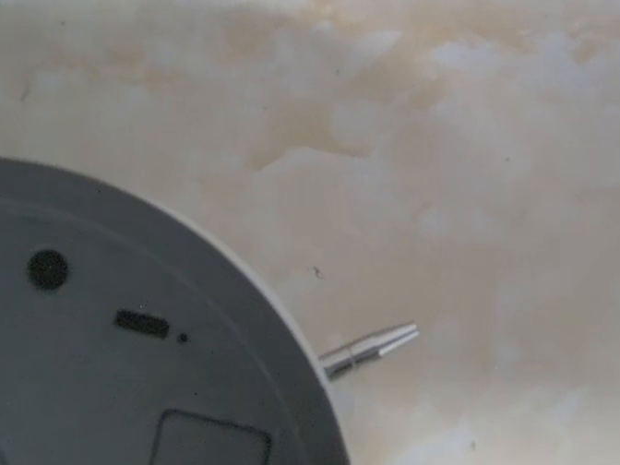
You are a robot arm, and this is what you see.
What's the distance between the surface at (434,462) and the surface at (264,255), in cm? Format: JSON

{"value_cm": 6.1}

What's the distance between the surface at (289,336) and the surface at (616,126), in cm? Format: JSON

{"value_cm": 9.5}

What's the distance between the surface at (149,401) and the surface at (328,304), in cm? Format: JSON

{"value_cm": 5.9}

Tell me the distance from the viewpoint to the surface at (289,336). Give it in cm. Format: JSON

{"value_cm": 9.5}

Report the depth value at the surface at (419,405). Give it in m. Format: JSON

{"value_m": 0.146}

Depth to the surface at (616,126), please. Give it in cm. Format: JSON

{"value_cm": 14.0}

